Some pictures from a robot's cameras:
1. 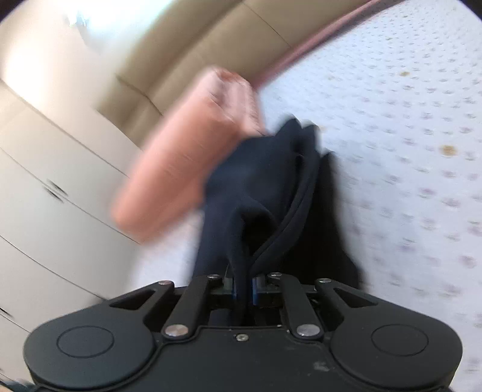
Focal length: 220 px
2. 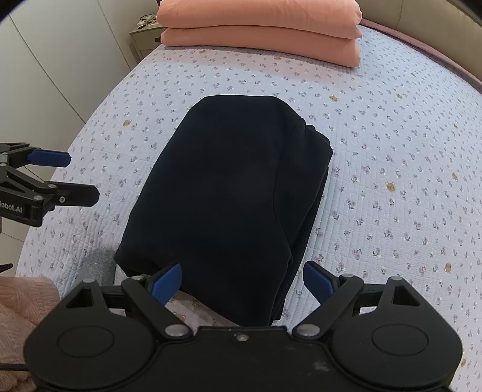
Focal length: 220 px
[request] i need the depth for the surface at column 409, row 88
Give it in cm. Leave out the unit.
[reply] 47.7
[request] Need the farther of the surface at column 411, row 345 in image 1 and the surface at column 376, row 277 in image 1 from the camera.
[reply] surface at column 376, row 277 in image 1
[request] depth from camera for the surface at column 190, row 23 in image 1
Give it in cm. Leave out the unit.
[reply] 68.3
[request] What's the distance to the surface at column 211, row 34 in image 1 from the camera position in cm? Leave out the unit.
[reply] 67.7
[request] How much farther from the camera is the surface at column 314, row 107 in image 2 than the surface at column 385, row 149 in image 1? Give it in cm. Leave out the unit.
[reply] 19.5
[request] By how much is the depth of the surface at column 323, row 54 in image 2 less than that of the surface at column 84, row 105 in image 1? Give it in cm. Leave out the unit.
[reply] 61.7
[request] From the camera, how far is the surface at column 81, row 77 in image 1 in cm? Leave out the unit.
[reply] 93.3
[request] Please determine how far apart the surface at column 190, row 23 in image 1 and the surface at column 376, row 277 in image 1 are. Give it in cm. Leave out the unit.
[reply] 105.3
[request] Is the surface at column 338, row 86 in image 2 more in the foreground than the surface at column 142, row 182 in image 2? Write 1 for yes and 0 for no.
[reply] 0
